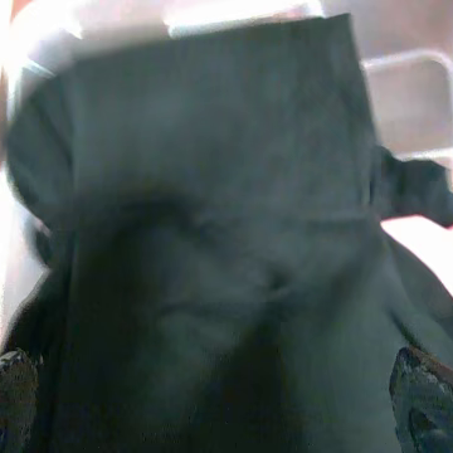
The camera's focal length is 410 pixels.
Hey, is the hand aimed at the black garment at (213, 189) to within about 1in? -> yes
